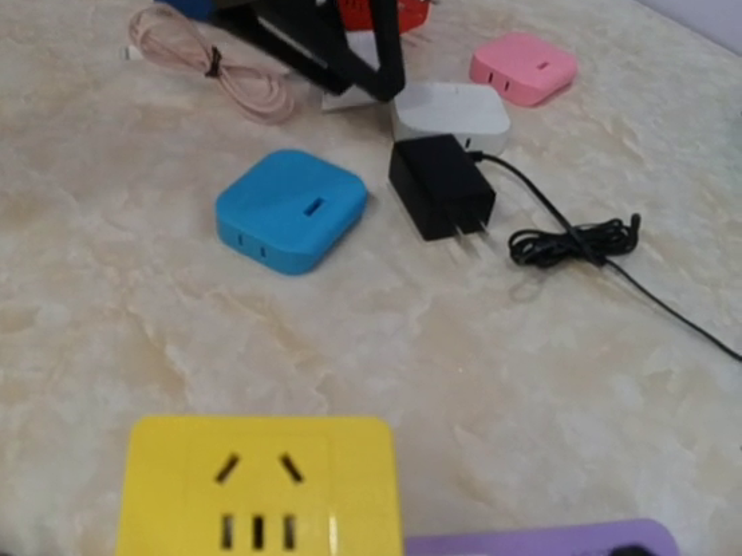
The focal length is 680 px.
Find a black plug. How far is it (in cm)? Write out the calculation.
Position in the image: (439, 184)
Endpoints: (416, 139), (469, 234)
Size in pixels = sqrt((469 - 416)^2 + (234 - 139)^2) = 109 px
Real size: about 5.5 cm
Distance = focal length * real size / size in pixels = 680 * 5.5 / 109 = 34.3 cm
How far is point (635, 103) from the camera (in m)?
0.430
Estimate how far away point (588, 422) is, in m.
0.255
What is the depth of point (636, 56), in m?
0.479
